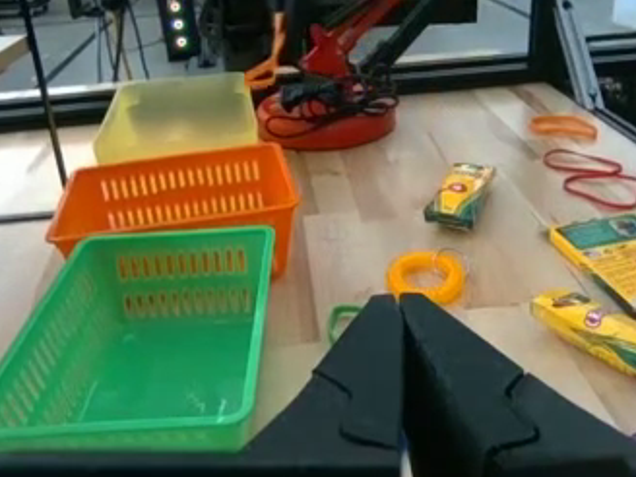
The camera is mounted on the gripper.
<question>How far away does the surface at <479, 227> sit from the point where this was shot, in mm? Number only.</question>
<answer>459</answer>
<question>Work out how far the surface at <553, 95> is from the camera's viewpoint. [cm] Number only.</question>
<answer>70.2</answer>
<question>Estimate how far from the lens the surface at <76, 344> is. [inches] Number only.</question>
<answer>13.3</answer>
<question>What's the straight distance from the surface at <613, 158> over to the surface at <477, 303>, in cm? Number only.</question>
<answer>26.2</answer>
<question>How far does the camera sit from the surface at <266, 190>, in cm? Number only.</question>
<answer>47.6</answer>
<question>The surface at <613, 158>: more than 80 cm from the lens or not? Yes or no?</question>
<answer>No</answer>
